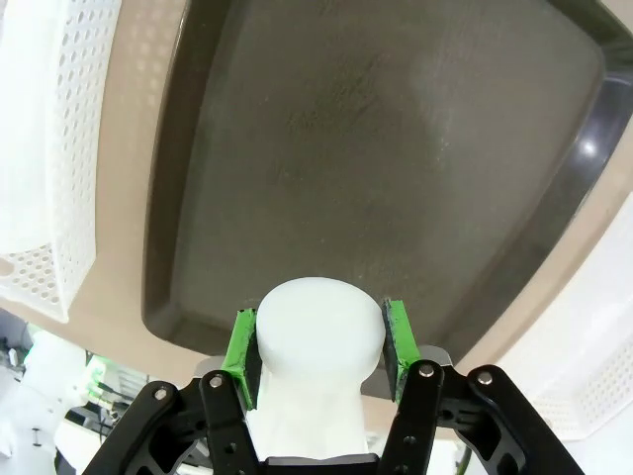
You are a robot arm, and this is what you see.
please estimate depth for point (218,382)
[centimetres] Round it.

Looks like 10 centimetres.

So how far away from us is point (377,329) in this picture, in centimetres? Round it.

Roughly 13 centimetres from the viewpoint.

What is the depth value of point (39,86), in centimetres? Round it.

It's 16 centimetres away.

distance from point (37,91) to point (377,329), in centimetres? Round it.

Around 24 centimetres.

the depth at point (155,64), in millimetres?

Maybe 198 millimetres.

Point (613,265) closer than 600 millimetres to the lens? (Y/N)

Y

